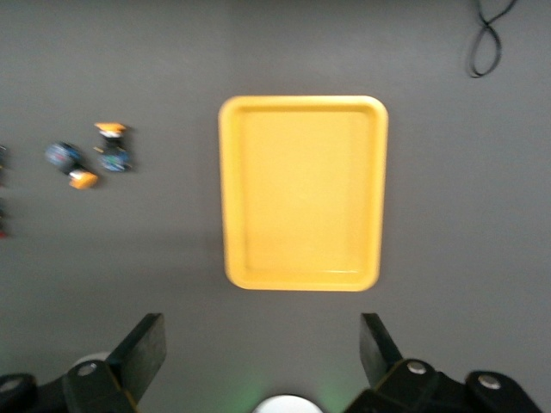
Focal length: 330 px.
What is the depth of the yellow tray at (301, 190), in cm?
56.9
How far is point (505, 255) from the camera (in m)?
0.59
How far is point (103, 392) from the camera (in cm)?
8.9
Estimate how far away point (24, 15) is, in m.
0.55
